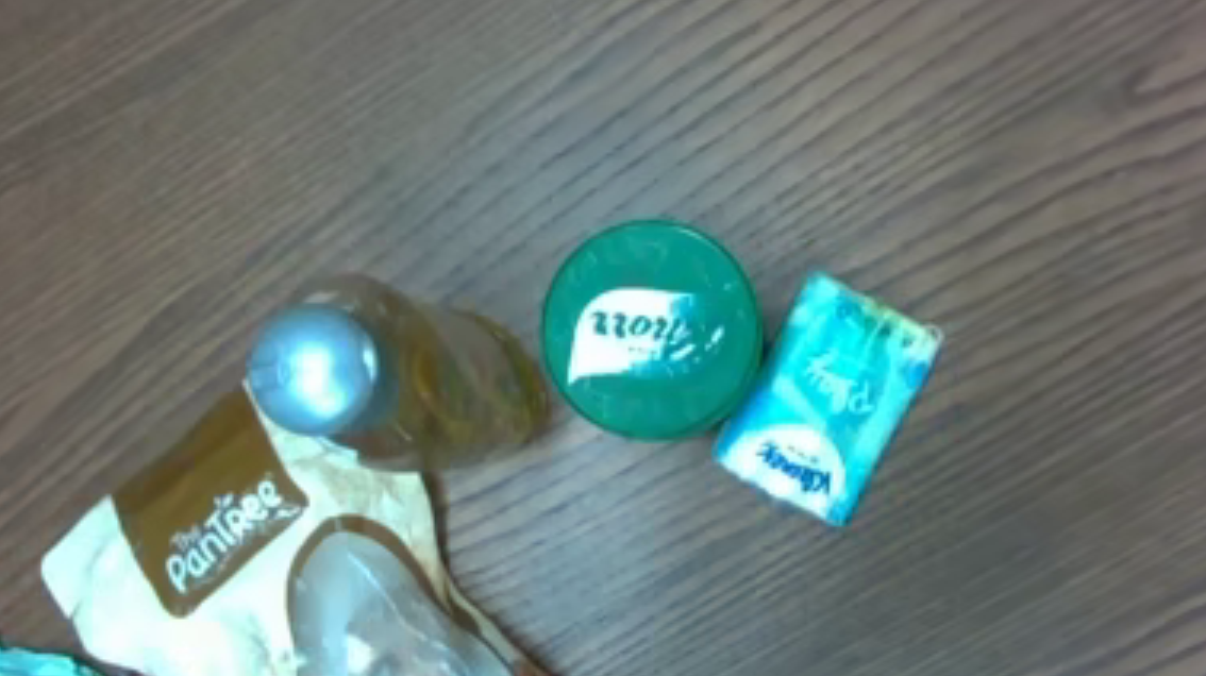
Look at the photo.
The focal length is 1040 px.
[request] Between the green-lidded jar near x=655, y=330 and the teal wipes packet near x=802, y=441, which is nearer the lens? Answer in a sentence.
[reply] Checking the teal wipes packet near x=802, y=441 against the green-lidded jar near x=655, y=330, the one with less depth is the green-lidded jar.
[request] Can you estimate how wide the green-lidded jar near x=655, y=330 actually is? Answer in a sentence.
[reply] The width of the green-lidded jar near x=655, y=330 is 6.3 centimetres.
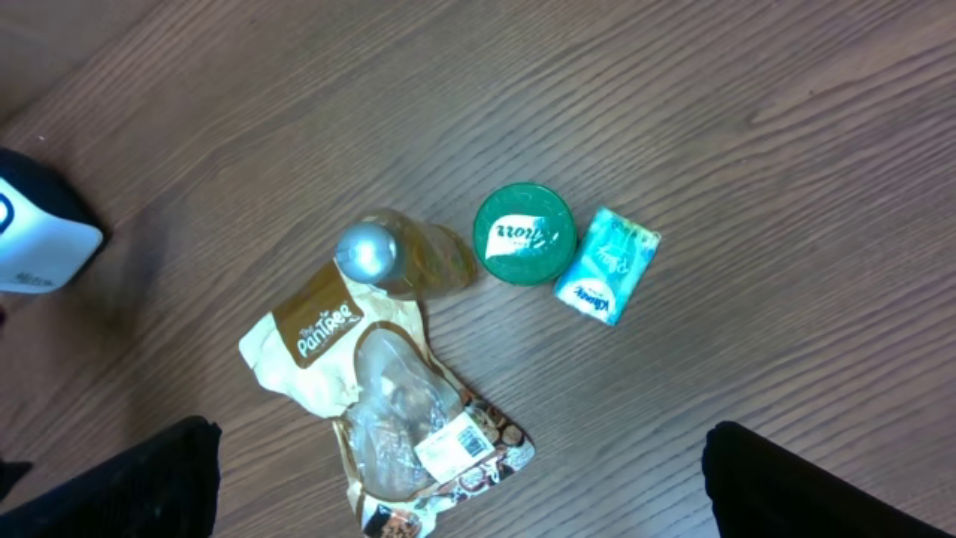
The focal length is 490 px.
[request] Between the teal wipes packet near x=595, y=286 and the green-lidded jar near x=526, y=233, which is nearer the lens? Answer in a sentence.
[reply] Checking the green-lidded jar near x=526, y=233 against the teal wipes packet near x=595, y=286, the one with less depth is the green-lidded jar.
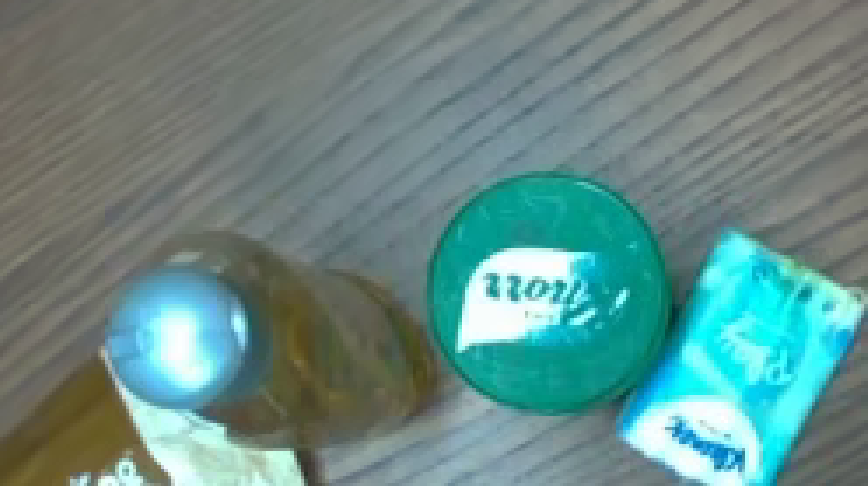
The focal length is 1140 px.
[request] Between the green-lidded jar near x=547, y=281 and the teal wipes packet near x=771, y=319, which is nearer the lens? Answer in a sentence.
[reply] Checking the teal wipes packet near x=771, y=319 against the green-lidded jar near x=547, y=281, the one with less depth is the green-lidded jar.
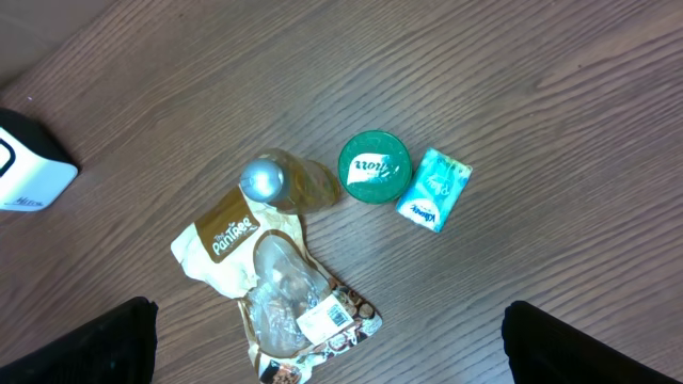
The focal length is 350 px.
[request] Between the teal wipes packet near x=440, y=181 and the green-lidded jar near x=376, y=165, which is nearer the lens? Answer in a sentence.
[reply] Checking the green-lidded jar near x=376, y=165 against the teal wipes packet near x=440, y=181, the one with less depth is the green-lidded jar.
